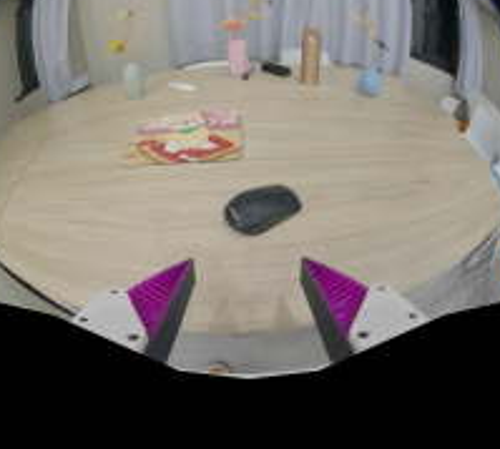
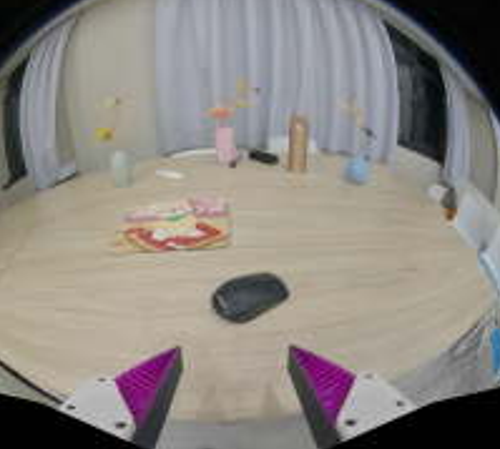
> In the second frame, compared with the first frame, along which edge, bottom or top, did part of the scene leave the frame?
bottom
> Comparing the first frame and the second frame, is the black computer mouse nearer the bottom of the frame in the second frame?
yes
